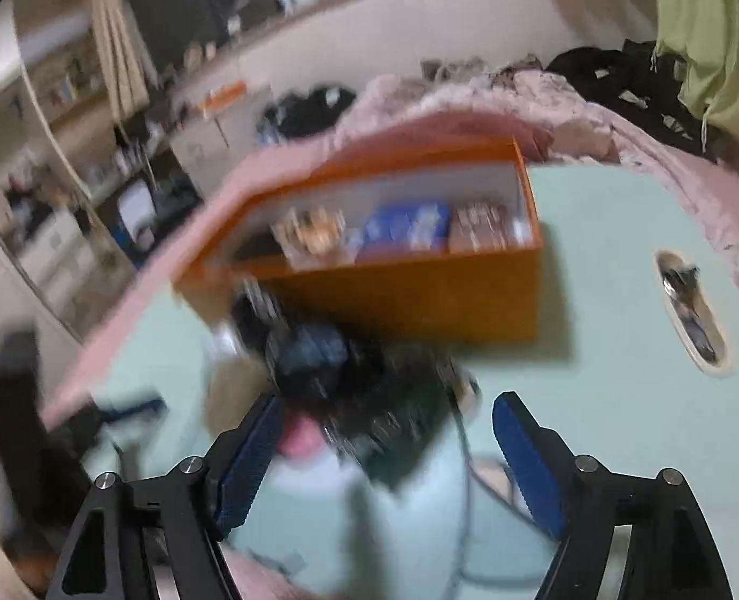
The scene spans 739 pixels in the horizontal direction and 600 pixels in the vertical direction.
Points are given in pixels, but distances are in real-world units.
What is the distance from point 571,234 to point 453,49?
3.945 ft

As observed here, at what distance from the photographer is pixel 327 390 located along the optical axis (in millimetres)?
149

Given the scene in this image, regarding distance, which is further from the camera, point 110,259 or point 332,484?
point 110,259

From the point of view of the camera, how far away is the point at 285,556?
4.68 inches

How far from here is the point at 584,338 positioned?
15.0 cm

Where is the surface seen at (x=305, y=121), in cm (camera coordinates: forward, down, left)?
(120.8, -74.1, 27.2)

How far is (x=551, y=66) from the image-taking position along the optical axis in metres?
0.810

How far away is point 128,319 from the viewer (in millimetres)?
701

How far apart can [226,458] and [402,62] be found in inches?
56.09

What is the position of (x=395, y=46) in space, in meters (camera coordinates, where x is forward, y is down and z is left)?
(1.030, -1.021, -0.089)

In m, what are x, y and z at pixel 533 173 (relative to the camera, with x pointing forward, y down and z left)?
(0.281, -0.128, -0.161)

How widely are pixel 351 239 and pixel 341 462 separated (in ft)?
0.573

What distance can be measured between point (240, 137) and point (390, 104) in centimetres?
69.3

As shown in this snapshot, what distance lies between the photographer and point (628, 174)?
9.30 inches

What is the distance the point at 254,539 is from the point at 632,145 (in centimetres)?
85.7

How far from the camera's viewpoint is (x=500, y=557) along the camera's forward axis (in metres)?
0.095

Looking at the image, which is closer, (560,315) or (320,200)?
(560,315)

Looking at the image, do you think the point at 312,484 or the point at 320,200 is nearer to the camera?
the point at 312,484

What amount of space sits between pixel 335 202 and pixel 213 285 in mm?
135

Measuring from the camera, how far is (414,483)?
5.15 inches

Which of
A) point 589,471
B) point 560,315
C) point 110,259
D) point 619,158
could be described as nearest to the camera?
point 589,471

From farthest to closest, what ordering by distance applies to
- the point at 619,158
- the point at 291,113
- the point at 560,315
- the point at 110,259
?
the point at 110,259 > the point at 291,113 > the point at 619,158 > the point at 560,315

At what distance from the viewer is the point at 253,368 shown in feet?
0.522
